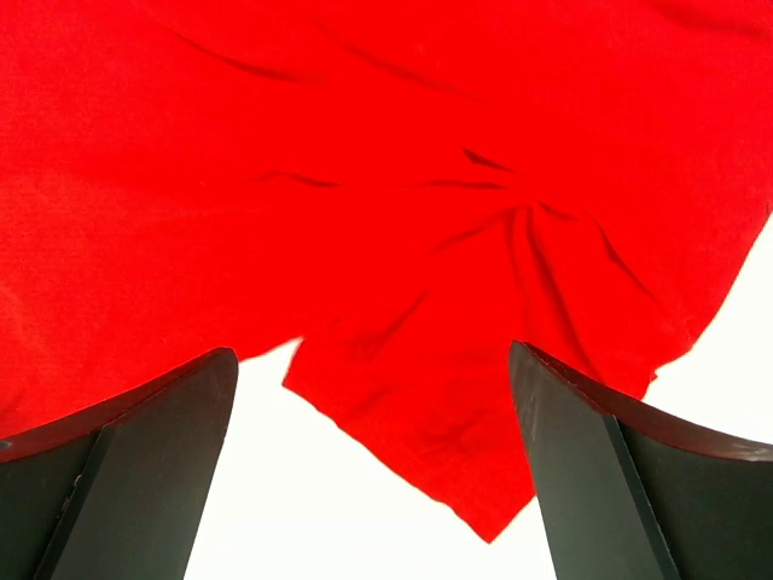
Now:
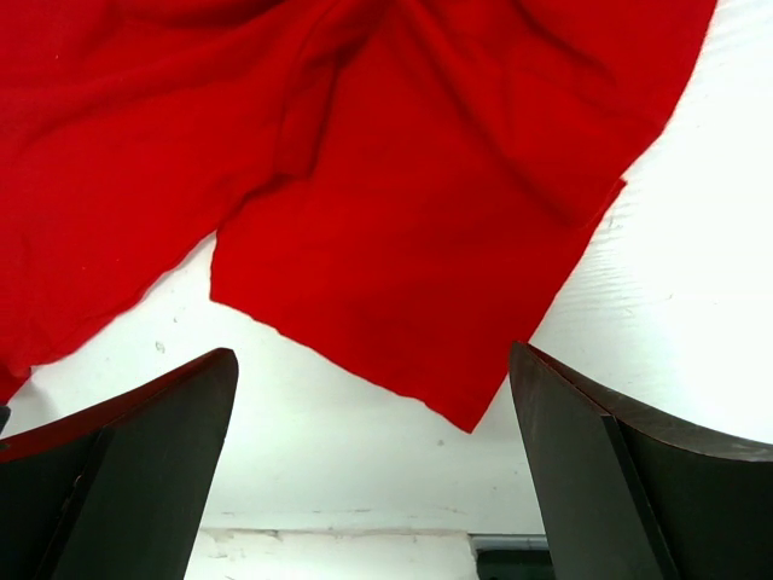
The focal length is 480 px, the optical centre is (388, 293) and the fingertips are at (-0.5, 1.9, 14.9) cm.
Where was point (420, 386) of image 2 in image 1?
[452, 492]
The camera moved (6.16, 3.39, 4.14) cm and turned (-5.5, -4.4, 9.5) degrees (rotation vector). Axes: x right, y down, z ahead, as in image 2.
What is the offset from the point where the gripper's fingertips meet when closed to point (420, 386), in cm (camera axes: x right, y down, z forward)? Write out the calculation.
Match in image 1: (452, 492)
Lens distortion: small
Corrected for the turn = (452, 492) rotated by (5.5, 4.4, -9.5) degrees = (515, 427)
Shift in x = 515 - 420 = 95 px
Pixels from centre = 515 - 388 = 127 px
Depth = (focal length × move right - pixels from centre × move ahead) / shift = (480 × 6.16 - 127 × 4.14) / 95 = (2956.8 - 525.78) / 95 = 2431.02 / 95 = 25.6 cm
Right of the camera = (x - centre x) × depth / focal length = (420 - 388) × 25.6 / 480 = 1.7 cm
Down from the camera = (y - centre y) × depth / focal length = (386 - 293) × 25.6 / 480 = 5.0 cm
From the fingertips = (right, down, depth) - fingertips = (1.7, 5.0, 25.6) - (-0.5, 1.9, 14.9) = (2.2, 3.1, 10.7) cm
Between the fingers? no
